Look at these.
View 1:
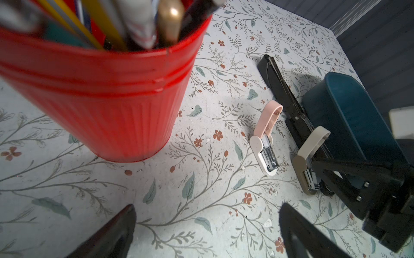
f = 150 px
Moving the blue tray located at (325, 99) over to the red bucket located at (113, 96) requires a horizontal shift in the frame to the left.
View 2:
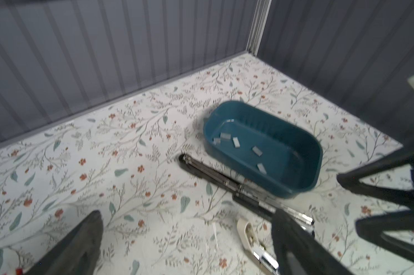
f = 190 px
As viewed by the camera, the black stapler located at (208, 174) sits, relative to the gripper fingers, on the right.
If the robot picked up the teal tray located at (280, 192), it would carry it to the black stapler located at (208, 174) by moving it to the left in the frame.
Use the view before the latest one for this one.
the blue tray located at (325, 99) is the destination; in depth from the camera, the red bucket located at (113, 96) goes farther
